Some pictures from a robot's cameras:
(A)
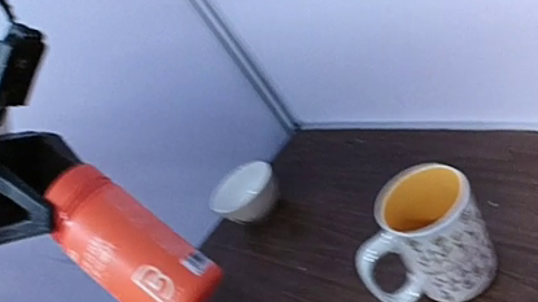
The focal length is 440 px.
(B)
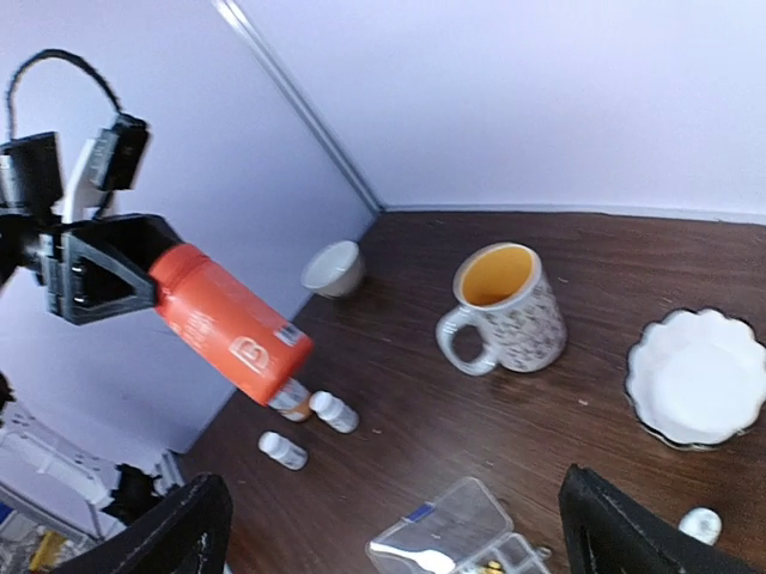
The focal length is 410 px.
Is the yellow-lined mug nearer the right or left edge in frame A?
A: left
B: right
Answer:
B
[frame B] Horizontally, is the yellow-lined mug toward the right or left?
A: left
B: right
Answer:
B
